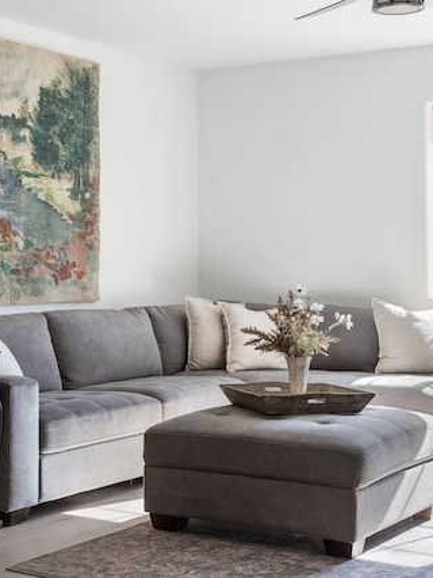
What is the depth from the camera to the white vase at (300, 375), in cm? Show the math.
Edges: (299, 356), (300, 394)
Real size across the view ≈ 16.5 cm
Apparent size = √((300 - 299)² + (394 - 356)²) = 38 px
Focal length ≈ 1060 px
Distance = focal length · real size / apparent size = 1060 · 16.5 / 38 = 460.3 cm
